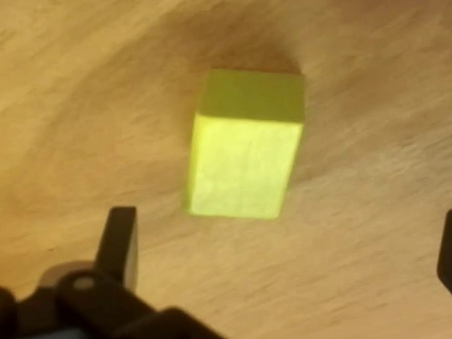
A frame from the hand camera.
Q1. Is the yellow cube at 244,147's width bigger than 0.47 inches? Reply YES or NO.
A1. YES

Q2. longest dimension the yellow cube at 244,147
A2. 1.7 inches

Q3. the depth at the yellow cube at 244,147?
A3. 6.0 inches

